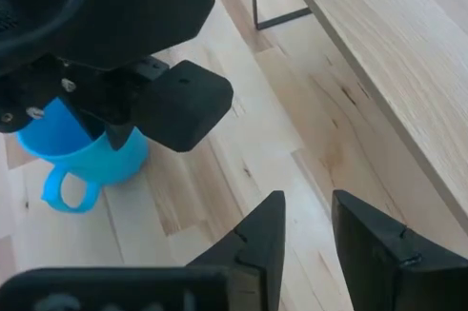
Looking at the gripper, you'd find the blue mug at pixel (53, 137) off to the left in this shot.
For the handle at pixel (51, 195) to be centred across the width of the image, it must move to the right.
the on-screen vertical direction for getting the handle at pixel (51, 195) to the blue mug at pixel (53, 137) is up
